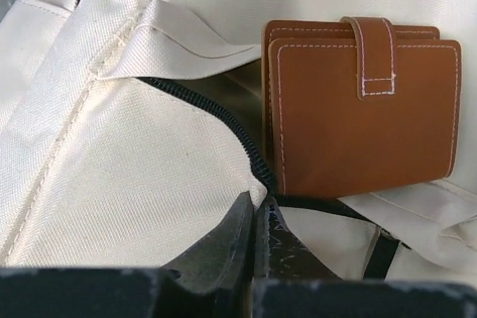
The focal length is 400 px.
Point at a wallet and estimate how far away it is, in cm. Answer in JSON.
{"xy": [361, 90], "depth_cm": 17.6}
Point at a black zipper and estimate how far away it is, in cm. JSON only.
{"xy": [170, 87], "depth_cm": 16.4}
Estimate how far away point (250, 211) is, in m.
0.123
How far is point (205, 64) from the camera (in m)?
0.168
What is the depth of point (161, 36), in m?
0.166
